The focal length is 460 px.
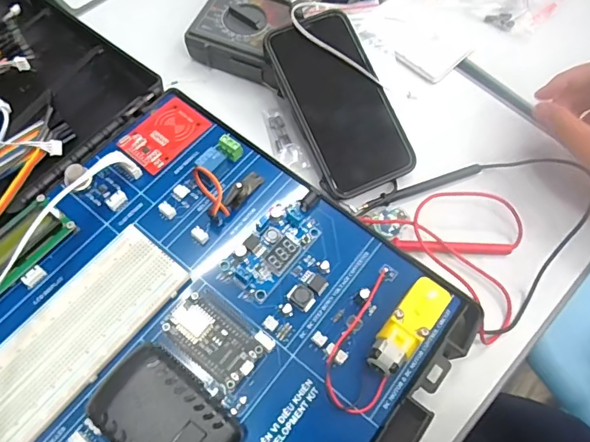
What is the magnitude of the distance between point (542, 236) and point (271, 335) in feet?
0.77

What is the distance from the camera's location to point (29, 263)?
290mm

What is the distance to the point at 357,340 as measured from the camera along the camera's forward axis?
0.963 ft

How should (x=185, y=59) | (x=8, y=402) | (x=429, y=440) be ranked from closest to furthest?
(x=8, y=402), (x=429, y=440), (x=185, y=59)

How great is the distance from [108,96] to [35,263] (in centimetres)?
15.7

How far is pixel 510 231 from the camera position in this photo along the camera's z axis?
1.216 ft

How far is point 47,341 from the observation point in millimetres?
268

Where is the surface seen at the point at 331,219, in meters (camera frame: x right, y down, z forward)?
(0.025, -0.001, 0.327)

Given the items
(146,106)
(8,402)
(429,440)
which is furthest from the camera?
(146,106)

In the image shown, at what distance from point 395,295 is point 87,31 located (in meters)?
0.34

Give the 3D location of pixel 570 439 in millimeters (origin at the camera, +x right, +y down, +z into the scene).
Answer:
(184, 147, 316)

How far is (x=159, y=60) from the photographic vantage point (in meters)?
0.42

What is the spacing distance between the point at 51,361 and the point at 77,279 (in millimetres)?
51

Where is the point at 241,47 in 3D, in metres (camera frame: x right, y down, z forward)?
(-0.046, -0.149, 0.389)

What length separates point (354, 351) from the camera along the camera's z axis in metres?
0.29

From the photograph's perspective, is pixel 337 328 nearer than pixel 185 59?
Yes

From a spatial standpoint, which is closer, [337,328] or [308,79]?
[337,328]

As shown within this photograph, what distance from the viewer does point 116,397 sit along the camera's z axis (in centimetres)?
23.7

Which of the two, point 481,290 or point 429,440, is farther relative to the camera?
point 481,290

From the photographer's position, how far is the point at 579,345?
0.62m

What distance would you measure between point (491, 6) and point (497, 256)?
274 mm

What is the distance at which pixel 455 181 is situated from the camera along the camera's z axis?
39.9cm
